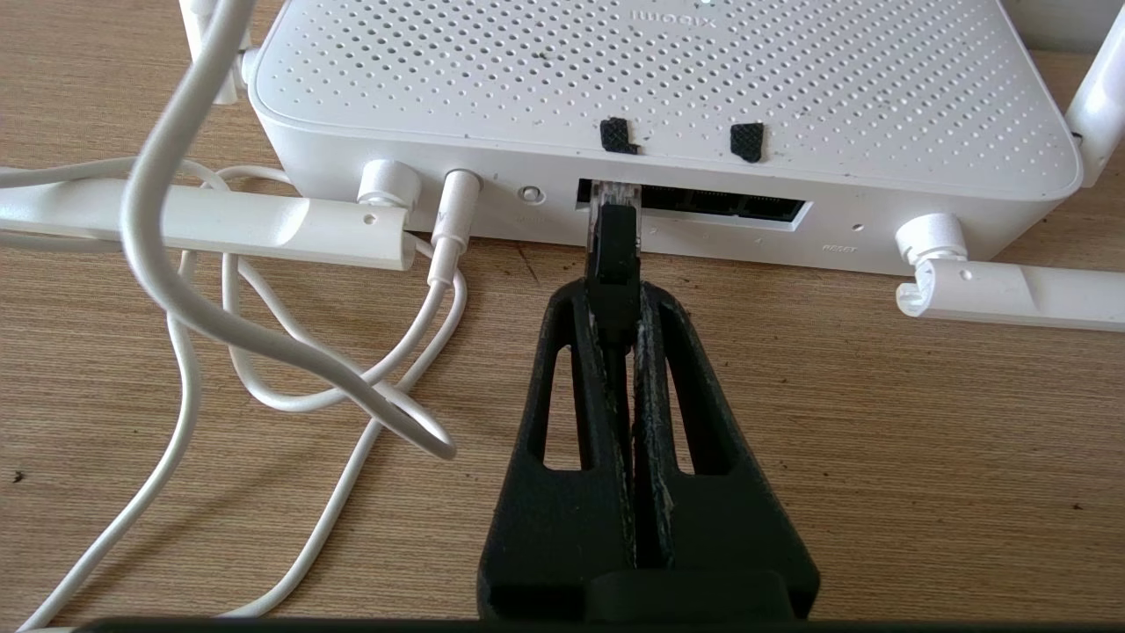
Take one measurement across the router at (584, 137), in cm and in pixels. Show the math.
True span ≈ 20.0 cm
Endpoints: (269, 137), (1071, 137)
Span in pixels = 1071 - 269 = 802 px
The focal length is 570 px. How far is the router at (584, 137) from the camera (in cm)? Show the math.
Distance from the camera = focal length · true span / span in pixels = 570 · 20.0 / 802 = 14.2 cm
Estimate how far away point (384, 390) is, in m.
0.132
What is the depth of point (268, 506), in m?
0.124
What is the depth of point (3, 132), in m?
0.169
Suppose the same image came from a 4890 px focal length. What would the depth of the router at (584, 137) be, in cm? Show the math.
Distance from the camera = focal length · true span / span in pixels = 4890 · 20.0 / 802 = 121.9 cm
